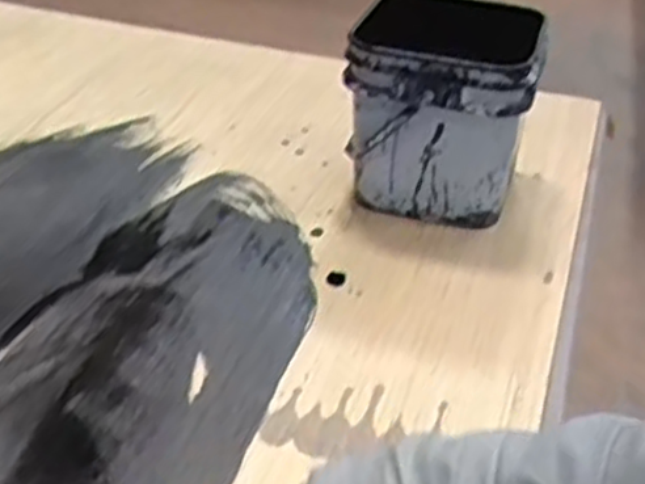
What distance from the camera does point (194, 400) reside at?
2.688 ft

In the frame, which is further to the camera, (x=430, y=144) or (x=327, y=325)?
(x=430, y=144)

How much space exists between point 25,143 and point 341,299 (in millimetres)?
486

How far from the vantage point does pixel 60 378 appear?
0.819 meters

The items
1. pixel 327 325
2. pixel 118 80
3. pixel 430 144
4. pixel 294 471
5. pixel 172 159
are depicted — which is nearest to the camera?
pixel 294 471

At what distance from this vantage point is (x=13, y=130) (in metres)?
1.175

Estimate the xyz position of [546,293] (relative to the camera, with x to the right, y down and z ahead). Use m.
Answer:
(0.229, 0.052, 0.942)

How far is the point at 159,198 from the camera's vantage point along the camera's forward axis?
1.077m

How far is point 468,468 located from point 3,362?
586 millimetres

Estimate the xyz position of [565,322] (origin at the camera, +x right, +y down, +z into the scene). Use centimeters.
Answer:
(24.7, 8.1, 93.5)

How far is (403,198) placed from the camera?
1.052 metres

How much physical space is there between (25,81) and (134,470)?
2.184 ft

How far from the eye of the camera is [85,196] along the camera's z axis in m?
1.052

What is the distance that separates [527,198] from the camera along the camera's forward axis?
1106 mm

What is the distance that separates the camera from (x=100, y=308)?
2.988 ft

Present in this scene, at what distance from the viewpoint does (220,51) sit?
55.65 inches

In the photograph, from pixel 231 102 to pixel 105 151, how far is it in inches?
8.17

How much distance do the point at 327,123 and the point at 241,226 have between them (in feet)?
0.731

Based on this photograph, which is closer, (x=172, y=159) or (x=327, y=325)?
(x=327, y=325)

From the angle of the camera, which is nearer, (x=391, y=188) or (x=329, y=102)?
(x=391, y=188)

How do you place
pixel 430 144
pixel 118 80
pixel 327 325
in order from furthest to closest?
1. pixel 118 80
2. pixel 430 144
3. pixel 327 325

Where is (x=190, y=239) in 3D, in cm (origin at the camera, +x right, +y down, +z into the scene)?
(-14.0, -0.3, 101.0)

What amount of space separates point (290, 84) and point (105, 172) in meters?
0.328
